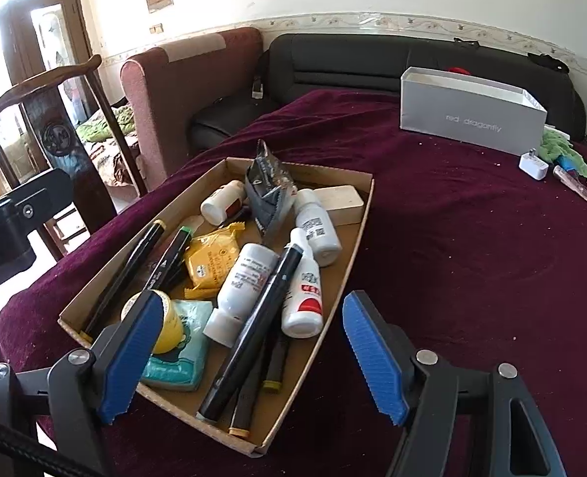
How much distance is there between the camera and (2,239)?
6.9 centimetres

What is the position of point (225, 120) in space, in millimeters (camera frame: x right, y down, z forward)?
(-312, -552, 1328)

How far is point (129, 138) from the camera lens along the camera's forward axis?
1.617 m

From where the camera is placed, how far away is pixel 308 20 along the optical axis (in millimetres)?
1478

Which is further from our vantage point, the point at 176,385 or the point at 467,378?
the point at 176,385

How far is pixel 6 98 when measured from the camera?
0.426 m

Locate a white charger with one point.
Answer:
(534, 165)

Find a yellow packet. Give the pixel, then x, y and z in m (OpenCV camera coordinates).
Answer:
(213, 262), at (-0.069, 0.021, 0.257)

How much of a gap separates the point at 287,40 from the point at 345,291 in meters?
1.679

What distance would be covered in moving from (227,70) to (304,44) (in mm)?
454

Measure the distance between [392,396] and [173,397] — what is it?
0.176 m

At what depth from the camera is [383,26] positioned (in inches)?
52.85

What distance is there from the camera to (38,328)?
0.721 feet

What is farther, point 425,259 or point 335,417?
point 425,259

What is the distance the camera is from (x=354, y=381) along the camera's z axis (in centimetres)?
20.2

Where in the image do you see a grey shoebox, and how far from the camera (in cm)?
[470, 121], 44.3 cm

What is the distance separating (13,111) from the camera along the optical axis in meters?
1.661

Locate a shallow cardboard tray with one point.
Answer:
(366, 210)

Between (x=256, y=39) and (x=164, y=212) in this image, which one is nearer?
(x=164, y=212)

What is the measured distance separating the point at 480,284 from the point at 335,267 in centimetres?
14.7

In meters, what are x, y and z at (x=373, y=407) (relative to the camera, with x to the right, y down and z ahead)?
(0.059, 0.118, 0.185)
